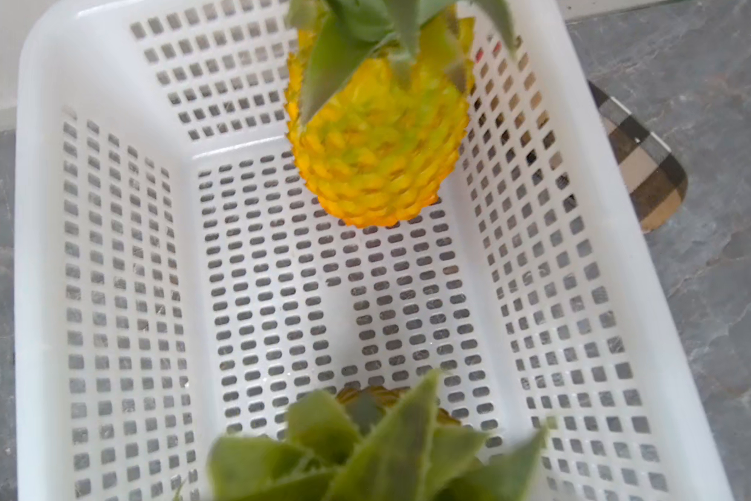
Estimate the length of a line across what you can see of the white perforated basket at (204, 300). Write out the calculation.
Physical size ≈ 27.2 cm
Edges: (15, 302), (662, 296)
Size in the image = √((662 - 15)² + (302 - 296)²) = 647 px
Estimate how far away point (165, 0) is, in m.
0.215
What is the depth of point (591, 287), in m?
0.182
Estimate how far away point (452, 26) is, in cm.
14.8
